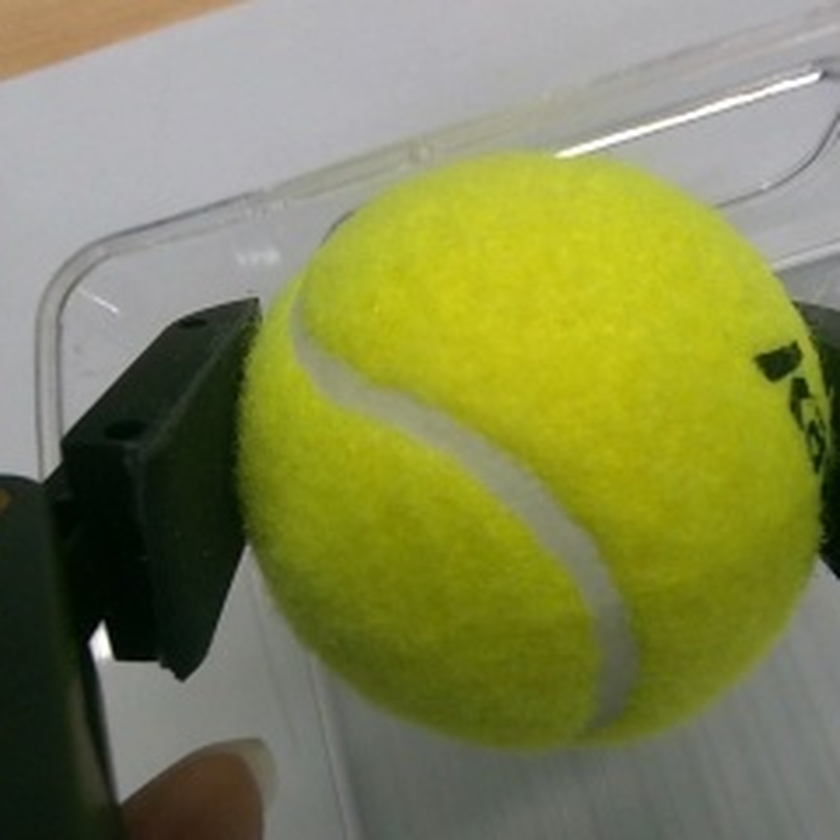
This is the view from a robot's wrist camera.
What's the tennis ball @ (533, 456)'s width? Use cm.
Somewhere near 6.6 cm.
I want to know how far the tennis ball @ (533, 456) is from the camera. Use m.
About 0.072 m.
